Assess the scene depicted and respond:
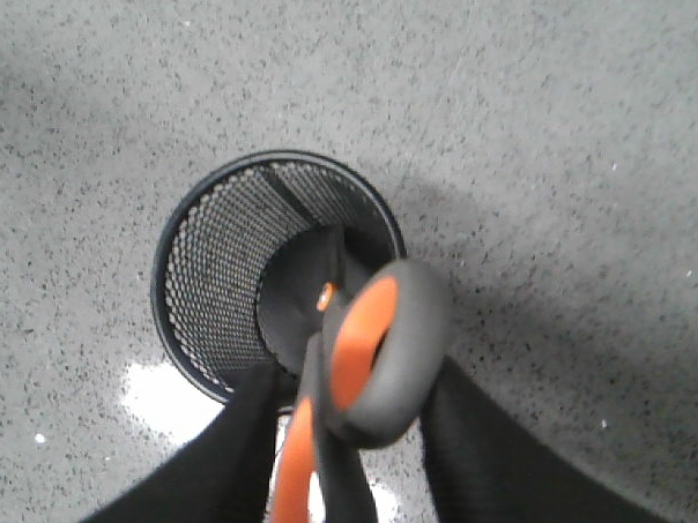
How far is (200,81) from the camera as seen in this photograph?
31.7 cm

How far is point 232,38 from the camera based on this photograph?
319mm

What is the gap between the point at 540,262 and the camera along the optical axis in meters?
0.268

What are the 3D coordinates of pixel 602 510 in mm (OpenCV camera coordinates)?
(29, 28, 65)

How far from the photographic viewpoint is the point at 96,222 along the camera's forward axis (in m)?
0.312

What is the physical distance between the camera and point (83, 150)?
0.322m

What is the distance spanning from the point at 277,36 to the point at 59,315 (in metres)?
0.192

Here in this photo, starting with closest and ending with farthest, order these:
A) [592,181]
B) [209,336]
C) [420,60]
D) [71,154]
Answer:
1. [209,336]
2. [592,181]
3. [420,60]
4. [71,154]

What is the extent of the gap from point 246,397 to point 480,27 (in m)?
0.261

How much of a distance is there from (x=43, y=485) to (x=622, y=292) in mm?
295

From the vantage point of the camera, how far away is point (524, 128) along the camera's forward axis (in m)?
0.281

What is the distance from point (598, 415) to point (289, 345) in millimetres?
142

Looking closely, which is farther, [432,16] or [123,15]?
[123,15]

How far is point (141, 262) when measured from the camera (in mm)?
302

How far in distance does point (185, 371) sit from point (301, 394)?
10.2 cm

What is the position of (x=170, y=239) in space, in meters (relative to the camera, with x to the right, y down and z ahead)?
(-0.063, -0.008, 0.199)

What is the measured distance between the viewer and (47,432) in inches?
11.55

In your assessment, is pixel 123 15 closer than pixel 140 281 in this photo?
No

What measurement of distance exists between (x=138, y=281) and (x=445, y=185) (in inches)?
6.61

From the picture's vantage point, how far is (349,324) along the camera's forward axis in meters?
0.104

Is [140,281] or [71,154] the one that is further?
[71,154]

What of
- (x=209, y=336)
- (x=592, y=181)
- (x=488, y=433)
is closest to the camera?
(x=488, y=433)

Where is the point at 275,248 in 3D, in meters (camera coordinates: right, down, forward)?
(-0.036, -0.006, 0.280)
